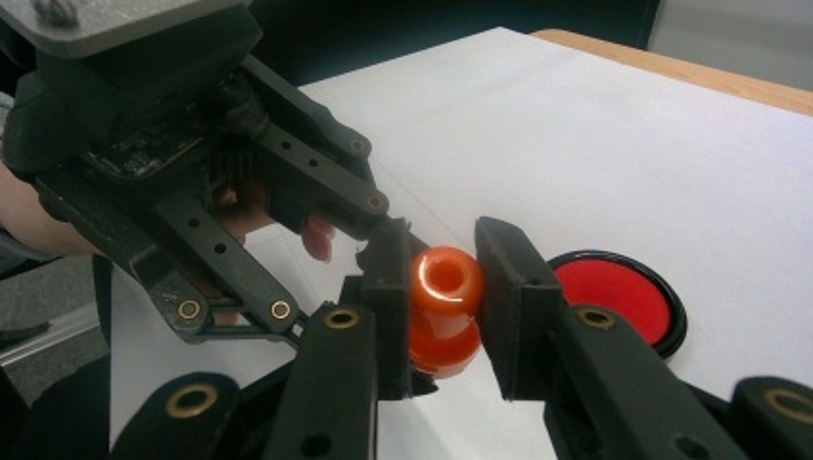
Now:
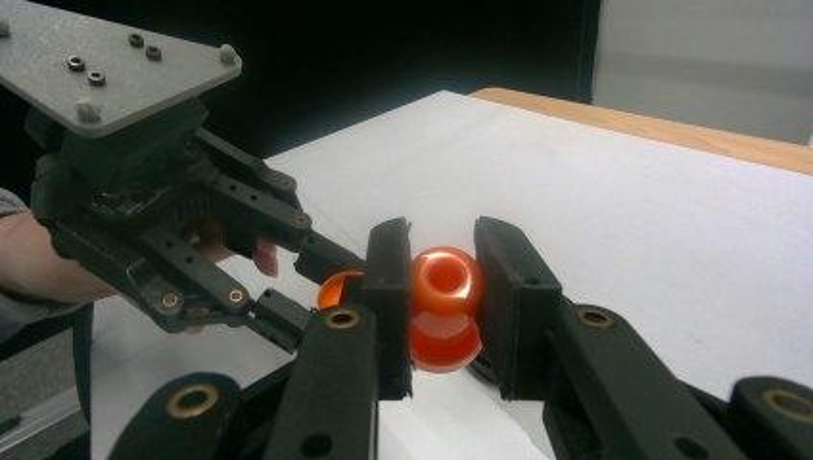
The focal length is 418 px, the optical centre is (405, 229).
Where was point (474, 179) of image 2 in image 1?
[537, 128]
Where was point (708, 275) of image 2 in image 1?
out of view
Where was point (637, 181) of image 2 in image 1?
[732, 147]
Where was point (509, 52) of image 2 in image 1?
out of view
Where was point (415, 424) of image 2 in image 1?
[471, 402]
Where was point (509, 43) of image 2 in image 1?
out of view
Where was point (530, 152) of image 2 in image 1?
[602, 103]
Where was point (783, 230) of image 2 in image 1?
out of view
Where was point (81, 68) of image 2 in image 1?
out of view
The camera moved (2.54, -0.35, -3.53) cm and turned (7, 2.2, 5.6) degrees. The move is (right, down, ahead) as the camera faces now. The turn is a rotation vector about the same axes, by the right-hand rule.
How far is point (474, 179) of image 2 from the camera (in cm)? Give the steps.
Match in image 1: (537, 128)
Lens distortion: small
With the camera's turn undone = (537, 128) rotated by (-7, -2.2, -5.6) degrees = (509, 170)
Parallax in x = 509 − 474 = 35 px
Pixels from centre = 509 − 405 = 104 px
Depth = (focal length × move right − pixels from centre × move ahead) / parallax = (418 × 2.54 − 104 × (-3.53)) / 35 = (1061.72 − (-367.12)) / 35 = 1428.84 / 35 = 40.8 cm
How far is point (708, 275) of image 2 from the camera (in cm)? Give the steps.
Match in image 1: out of view, so can't triangulate
Estimated depth ≈ 25.5 cm
